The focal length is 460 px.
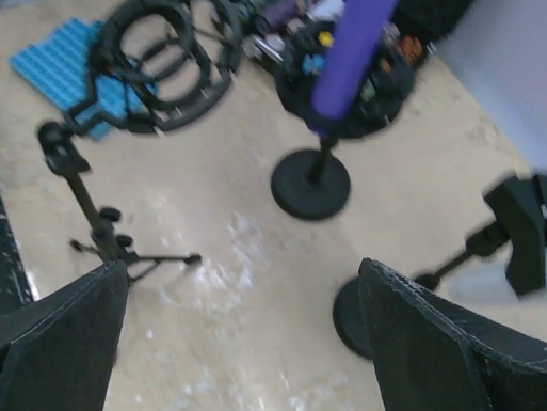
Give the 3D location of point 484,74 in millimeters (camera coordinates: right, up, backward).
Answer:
(336, 209, -762)

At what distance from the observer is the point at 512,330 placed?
3.69 inches

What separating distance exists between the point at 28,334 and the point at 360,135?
31.5 centimetres

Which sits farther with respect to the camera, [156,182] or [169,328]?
[156,182]

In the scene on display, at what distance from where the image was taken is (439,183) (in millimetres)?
678

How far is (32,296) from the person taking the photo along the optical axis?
0.530m

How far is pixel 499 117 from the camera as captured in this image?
746 millimetres

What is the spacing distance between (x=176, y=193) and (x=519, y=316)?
46.9cm

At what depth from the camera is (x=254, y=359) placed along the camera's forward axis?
1.751 ft

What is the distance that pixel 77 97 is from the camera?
642 millimetres

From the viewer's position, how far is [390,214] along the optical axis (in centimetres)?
64.4

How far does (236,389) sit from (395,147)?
16.04 inches

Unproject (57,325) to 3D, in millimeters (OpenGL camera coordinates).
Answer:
(-43, -23, -88)

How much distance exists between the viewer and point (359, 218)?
63.4 centimetres

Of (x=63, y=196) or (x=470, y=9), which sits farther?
(x=470, y=9)

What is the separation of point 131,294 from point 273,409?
21.2cm
